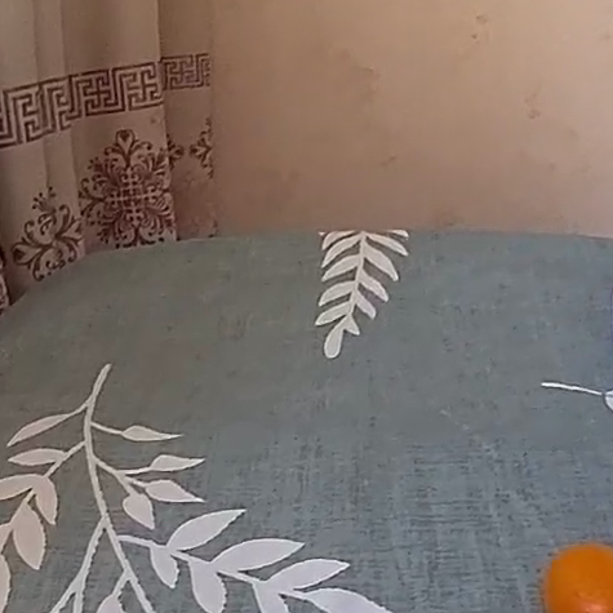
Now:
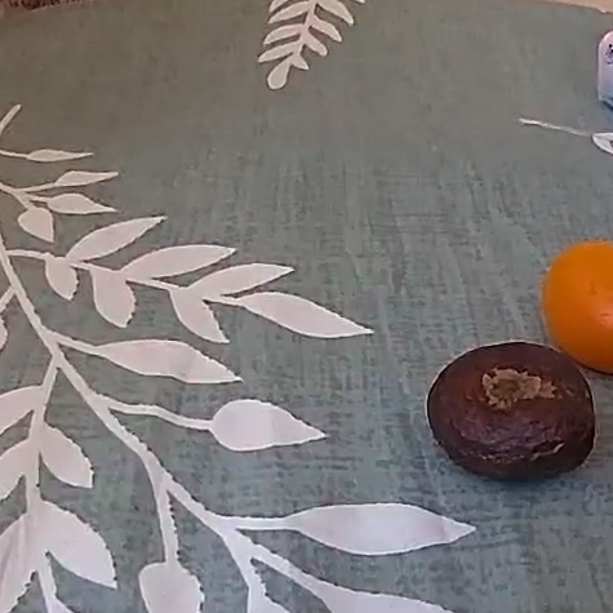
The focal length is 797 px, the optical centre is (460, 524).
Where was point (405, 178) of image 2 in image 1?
[441, 463]
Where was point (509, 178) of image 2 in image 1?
[527, 457]
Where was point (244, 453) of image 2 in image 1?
out of view
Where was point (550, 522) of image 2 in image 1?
out of view
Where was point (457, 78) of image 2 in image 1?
[489, 338]
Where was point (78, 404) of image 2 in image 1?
out of view
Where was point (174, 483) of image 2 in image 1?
out of view
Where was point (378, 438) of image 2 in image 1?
out of view
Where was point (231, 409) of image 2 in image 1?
out of view
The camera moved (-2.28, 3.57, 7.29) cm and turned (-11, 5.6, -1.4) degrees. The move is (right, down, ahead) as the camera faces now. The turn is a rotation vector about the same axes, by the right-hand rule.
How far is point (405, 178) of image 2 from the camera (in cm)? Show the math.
Match in image 1: (441, 463)
Lens distortion: too large to triangulate
Depth by eye ≈ 30.0 cm
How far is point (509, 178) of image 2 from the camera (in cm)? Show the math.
Match in image 1: (527, 457)
Lens distortion: too large to triangulate
Depth by eye ≈ 30.9 cm
